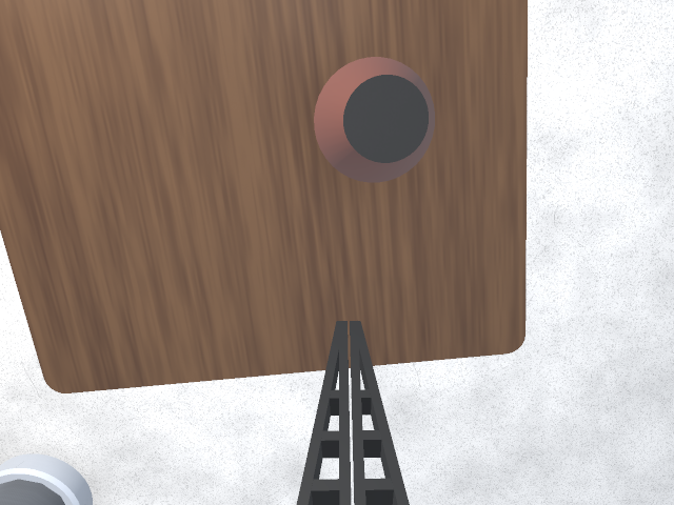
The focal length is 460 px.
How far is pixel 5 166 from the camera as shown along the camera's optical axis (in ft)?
1.10

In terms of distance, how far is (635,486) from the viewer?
408 millimetres

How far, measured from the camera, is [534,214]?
1.132ft

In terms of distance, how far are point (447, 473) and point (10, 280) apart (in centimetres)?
39.2

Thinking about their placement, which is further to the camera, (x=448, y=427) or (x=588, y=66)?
(x=448, y=427)

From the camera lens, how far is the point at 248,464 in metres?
0.40

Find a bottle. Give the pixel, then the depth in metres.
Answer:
(374,119), 0.163 metres

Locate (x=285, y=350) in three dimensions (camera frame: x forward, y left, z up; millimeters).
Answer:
(373, 41, -79)

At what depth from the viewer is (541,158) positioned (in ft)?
1.10

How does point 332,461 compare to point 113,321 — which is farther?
point 332,461

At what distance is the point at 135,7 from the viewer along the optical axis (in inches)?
12.14

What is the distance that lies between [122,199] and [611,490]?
0.48 m

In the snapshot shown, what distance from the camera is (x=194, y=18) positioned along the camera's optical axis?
0.31 m

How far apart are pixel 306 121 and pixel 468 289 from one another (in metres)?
0.18

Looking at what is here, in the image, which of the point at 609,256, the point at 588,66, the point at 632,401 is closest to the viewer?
the point at 588,66

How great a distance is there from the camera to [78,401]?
38.5cm

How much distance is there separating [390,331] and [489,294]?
8.3 centimetres

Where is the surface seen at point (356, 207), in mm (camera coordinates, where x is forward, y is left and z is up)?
(343, -14, 33)
